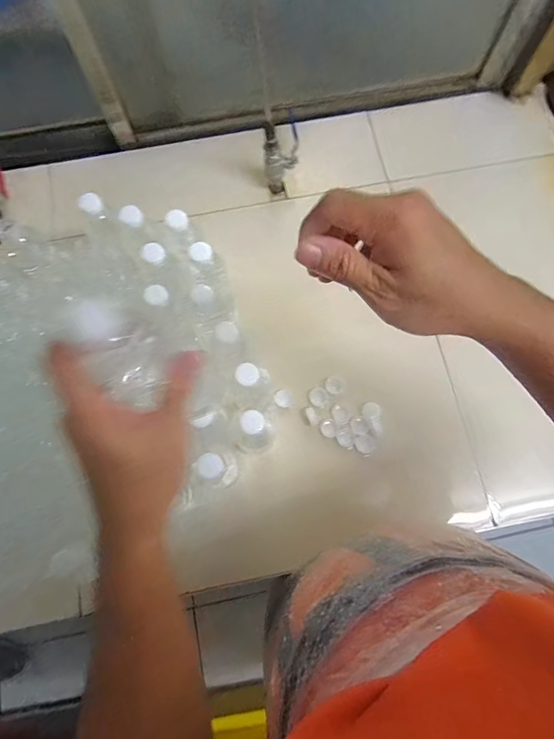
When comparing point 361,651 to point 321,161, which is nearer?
point 361,651

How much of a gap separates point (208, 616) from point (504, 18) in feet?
5.44

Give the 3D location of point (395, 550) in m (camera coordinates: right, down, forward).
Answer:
(0.105, 0.161, 0.348)

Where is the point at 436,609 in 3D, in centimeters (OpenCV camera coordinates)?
(11.2, 16.9, 27.6)

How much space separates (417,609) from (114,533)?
8.66 inches

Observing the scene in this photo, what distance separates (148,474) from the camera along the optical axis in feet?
0.87

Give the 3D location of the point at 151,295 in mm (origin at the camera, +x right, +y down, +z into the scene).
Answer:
(-151, -88, 484)

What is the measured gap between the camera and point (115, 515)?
0.837ft

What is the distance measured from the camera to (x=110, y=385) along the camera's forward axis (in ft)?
0.82

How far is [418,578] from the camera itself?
1.016ft

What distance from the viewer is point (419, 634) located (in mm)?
266

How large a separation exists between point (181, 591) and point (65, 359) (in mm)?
450

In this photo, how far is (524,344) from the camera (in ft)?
0.81

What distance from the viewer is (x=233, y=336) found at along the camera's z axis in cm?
47.4

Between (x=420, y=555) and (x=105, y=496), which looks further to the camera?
(x=420, y=555)

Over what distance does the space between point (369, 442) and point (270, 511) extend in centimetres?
19.8

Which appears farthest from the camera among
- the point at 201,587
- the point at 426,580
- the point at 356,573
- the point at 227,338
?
the point at 201,587

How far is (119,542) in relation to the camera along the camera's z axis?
25.8 cm

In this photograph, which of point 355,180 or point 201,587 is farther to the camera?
point 355,180

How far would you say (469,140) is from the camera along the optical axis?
913mm

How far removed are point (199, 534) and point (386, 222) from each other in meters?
0.52

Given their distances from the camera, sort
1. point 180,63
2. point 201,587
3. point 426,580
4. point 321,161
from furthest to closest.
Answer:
1. point 321,161
2. point 180,63
3. point 201,587
4. point 426,580

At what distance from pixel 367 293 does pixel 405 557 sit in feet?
0.75
